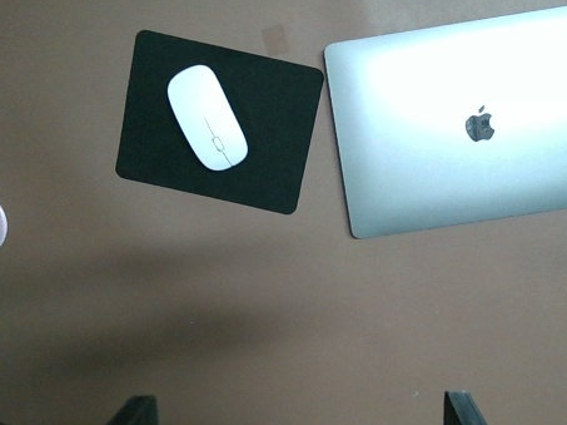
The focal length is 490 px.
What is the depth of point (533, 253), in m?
0.547
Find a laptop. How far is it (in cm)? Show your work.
Pixel: (476, 120)
Edge pixels: (467, 23), (496, 217)
Span in the image = √((496 - 467)² + (217 - 23)²) = 196 px
Actual span ≈ 20.8 cm
Distance = focal length · actual span / span in the image = 490 · 20.8 / 196 = 52.0 cm
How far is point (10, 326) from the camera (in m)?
0.571
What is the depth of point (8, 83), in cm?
52.4
